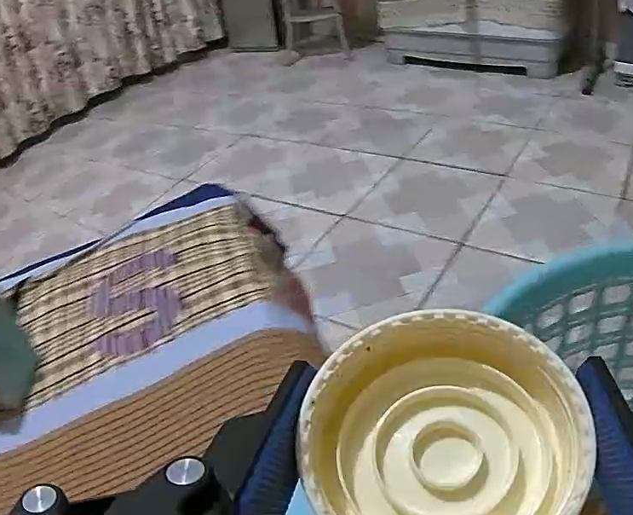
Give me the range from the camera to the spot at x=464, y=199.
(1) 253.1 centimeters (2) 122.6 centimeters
2
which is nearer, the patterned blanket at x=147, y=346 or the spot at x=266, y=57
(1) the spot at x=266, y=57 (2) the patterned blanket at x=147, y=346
2
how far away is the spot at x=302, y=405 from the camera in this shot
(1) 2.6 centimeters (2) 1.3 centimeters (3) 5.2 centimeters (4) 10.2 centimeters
4
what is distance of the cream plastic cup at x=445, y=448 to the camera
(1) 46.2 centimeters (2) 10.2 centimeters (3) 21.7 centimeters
2
